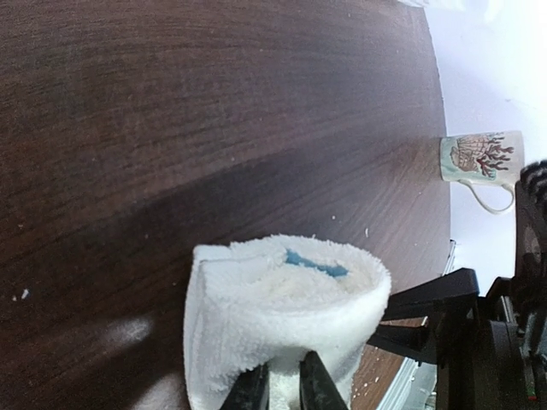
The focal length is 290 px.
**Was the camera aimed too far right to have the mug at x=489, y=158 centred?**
no

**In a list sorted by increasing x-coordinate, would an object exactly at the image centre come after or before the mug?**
before

